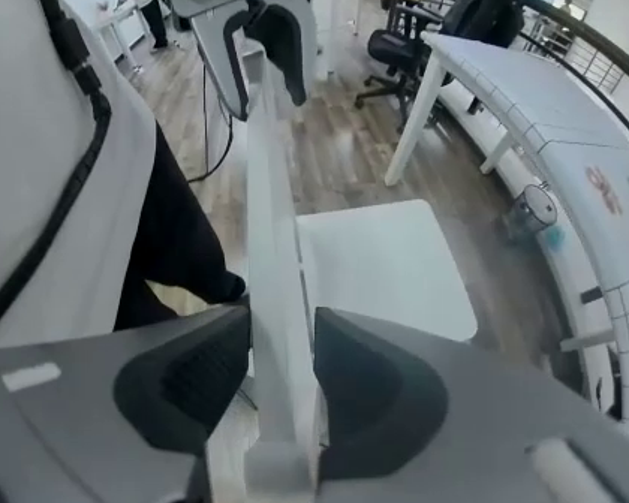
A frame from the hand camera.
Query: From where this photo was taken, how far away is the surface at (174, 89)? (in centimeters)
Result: 152.3
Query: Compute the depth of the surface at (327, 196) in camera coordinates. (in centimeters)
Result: 115.4
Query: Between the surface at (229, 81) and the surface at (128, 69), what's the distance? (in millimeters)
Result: 3632
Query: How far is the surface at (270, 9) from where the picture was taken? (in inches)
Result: 4.8
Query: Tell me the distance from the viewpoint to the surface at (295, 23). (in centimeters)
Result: 13.0
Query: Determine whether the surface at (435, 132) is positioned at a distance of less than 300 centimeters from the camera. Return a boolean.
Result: True
